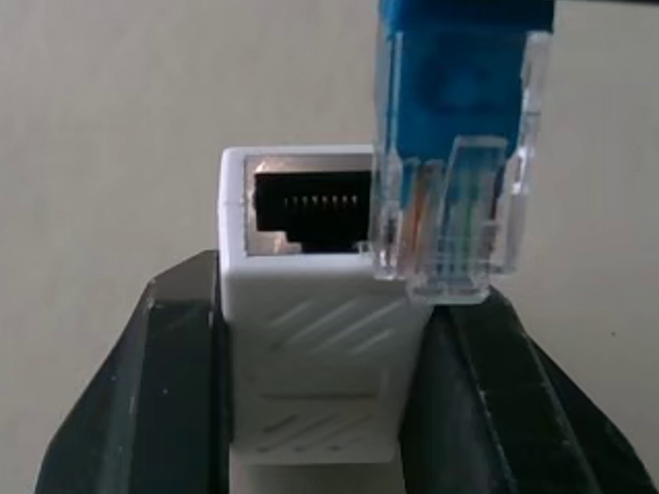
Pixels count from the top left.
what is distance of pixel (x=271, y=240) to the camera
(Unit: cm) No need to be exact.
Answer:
8 centimetres
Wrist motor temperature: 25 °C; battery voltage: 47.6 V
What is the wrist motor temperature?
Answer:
The wrist motor temperature is 25 °C.
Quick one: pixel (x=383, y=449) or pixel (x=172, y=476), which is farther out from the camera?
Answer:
pixel (x=383, y=449)
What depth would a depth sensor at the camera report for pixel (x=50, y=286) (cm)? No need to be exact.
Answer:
10 centimetres
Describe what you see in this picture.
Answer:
A white adapter with a network socket sits between two dark gripper fingers, with a blue and clear network plug close by in front of a plain pale background.
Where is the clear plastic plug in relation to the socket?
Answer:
The clear plug is next to the socket, on its right side.
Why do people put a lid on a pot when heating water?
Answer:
A lid keeps the heat in, so the water boils sooner.
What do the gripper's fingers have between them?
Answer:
A white network adapter
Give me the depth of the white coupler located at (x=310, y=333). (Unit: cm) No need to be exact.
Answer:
8 centimetres
